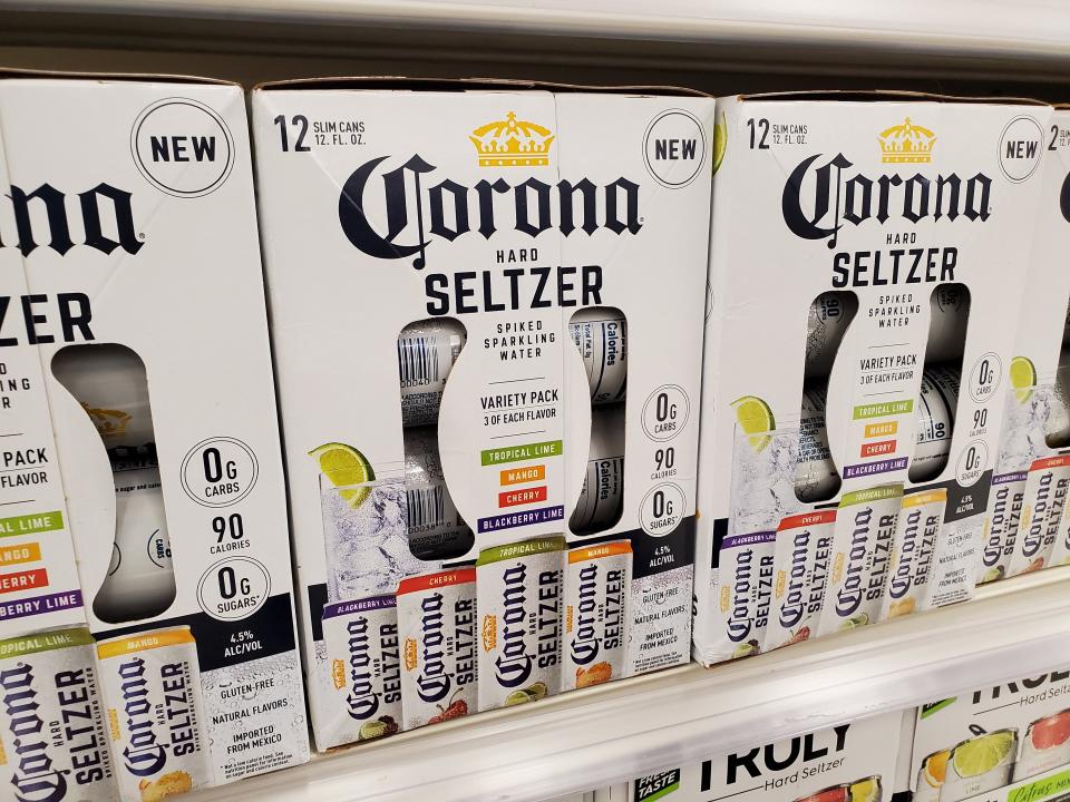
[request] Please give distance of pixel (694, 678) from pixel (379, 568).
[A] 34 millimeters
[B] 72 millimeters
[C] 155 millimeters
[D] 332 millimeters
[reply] [C]
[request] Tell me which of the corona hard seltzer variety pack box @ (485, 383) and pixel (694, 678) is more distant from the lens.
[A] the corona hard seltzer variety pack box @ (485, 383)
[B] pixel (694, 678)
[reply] [B]
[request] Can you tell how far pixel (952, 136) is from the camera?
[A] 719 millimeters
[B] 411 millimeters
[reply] [B]
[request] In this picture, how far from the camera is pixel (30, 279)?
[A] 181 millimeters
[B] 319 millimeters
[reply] [B]
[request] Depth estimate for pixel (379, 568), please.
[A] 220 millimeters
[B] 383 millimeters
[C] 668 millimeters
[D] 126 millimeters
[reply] [B]
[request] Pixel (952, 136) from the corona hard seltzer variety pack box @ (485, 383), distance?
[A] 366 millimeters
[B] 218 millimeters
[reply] [B]
